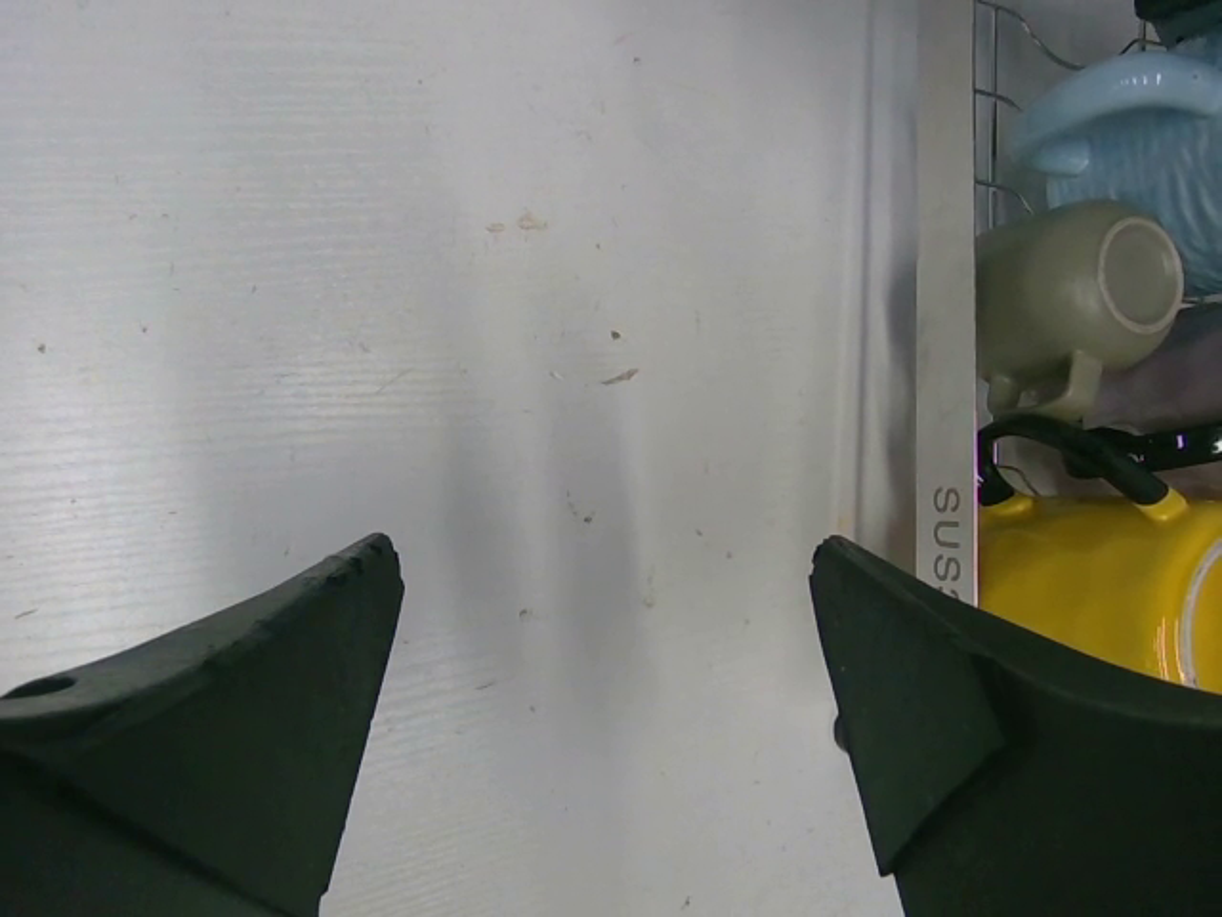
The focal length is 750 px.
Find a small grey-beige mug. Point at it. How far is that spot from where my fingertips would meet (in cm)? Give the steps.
Where the fingertips would meet: at (606, 552), depth ~ 14.9 cm
Small grey-beige mug: at (1079, 281), depth ~ 24.5 cm
Forward = object depth - fingertip depth = 24.5 - 14.9 = 9.6 cm
Right of the fingertips ~ 15.6 cm
Down from the fingertips ~ -7.8 cm
Straight-line distance = sqrt(forward**2 + right**2 + down**2) = sqrt(9.6**2 + 15.6**2 + (-7.8)**2) = 19.9 cm
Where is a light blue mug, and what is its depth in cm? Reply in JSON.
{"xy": [1127, 132], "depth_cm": 26.5}
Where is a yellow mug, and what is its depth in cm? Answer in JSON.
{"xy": [1114, 577], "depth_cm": 21.8}
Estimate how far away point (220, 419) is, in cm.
24.7
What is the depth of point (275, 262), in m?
0.252
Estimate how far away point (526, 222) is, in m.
0.280
